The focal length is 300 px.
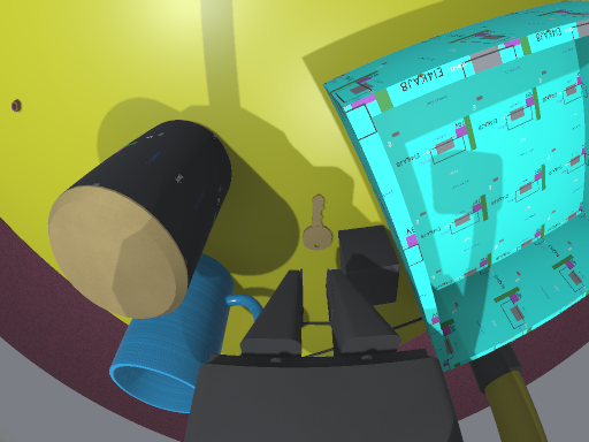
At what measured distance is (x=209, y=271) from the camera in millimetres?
232

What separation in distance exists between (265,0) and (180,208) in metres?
0.133

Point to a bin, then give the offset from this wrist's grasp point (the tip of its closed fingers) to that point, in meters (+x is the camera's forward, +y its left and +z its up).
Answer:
(482,170), offset (0.040, -0.136, 0.069)

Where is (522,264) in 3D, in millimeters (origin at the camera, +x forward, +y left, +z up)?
(225, -222, -42)

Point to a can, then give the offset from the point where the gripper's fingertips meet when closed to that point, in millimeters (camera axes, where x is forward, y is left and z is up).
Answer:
(142, 220), offset (-59, 66, 31)

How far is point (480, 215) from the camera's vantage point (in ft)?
0.715

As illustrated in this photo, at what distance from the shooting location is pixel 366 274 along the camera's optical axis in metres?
0.187

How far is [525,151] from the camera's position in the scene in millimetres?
185

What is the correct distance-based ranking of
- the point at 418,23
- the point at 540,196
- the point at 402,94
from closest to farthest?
1. the point at 402,94
2. the point at 418,23
3. the point at 540,196

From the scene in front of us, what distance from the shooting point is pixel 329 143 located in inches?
7.57

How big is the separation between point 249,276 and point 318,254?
0.213 feet

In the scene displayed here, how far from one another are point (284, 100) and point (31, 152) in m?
0.233

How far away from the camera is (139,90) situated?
0.169m

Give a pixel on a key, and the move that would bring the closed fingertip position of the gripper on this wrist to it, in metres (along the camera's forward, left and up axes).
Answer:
(316, 228), offset (0.069, -0.007, 0.025)

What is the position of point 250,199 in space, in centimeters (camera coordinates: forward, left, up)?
(21.5, 3.3, 1.6)

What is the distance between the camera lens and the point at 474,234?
228mm

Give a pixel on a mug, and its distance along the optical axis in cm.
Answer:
(178,341), 16.9 cm

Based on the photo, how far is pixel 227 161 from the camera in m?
0.187

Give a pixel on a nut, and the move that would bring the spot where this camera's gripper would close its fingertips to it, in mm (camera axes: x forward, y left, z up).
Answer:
(16,105), offset (2, 248, 129)

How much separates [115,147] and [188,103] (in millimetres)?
71

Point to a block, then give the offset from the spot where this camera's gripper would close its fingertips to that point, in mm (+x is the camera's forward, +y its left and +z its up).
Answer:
[371, 263], offset (34, -40, 2)

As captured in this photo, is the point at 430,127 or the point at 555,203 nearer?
the point at 430,127

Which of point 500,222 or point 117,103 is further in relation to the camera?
point 500,222
